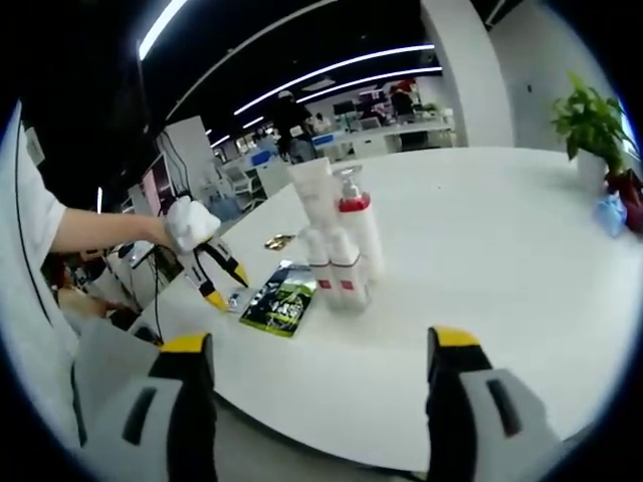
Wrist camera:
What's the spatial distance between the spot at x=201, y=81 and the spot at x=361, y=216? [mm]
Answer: 4026 millimeters.
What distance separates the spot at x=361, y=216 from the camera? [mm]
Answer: 250 millimeters.
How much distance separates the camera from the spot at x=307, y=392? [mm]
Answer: 184 millimeters.
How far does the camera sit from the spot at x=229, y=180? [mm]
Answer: 3443 millimeters.
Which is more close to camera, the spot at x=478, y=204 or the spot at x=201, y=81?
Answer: The spot at x=478, y=204.
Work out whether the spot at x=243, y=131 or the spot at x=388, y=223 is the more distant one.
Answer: The spot at x=243, y=131.
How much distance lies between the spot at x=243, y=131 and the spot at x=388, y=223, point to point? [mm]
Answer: 5202 millimeters.
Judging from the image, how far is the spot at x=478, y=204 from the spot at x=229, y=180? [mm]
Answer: 3784 millimeters.
